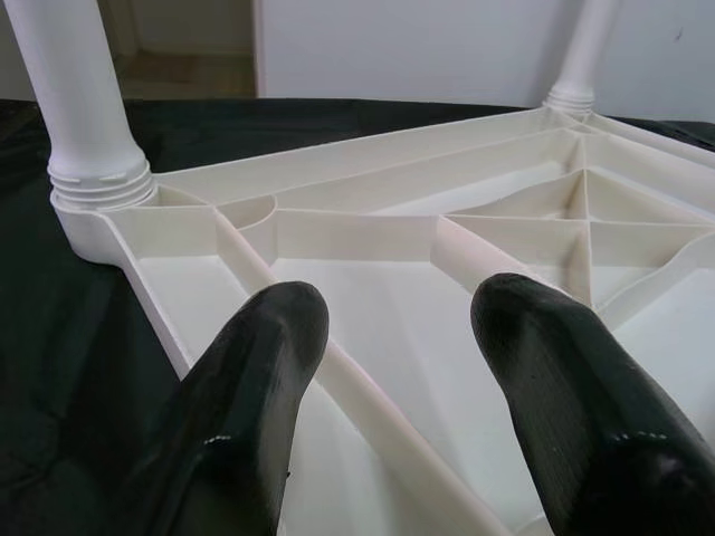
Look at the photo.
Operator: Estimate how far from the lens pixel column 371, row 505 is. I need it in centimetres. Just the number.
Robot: 13.2
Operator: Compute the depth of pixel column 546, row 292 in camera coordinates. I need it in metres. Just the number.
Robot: 0.084
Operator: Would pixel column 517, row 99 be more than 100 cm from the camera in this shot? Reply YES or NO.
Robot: NO
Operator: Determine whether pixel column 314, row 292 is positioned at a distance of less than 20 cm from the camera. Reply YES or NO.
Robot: YES
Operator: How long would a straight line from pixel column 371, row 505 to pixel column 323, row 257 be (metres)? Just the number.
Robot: 0.134
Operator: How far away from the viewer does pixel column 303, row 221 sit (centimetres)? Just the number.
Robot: 23.2
